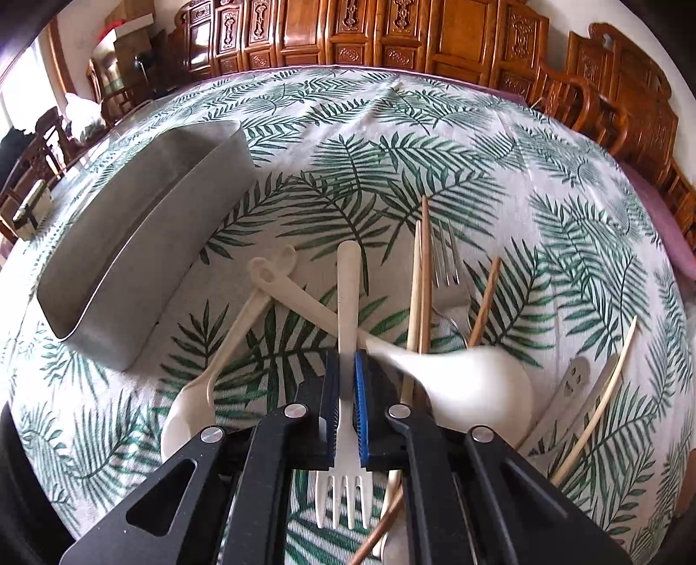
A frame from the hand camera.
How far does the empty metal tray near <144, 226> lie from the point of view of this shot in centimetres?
Depth: 11.5 cm.
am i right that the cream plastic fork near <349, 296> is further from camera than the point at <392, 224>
No.
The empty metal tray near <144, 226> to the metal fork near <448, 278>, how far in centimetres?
That's roughly 18.0 cm.
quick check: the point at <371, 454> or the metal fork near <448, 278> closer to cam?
That would be the point at <371, 454>.
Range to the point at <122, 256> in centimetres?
I'd say 10.5 cm.
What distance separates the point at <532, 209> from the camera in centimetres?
It's about 18.5 cm away.
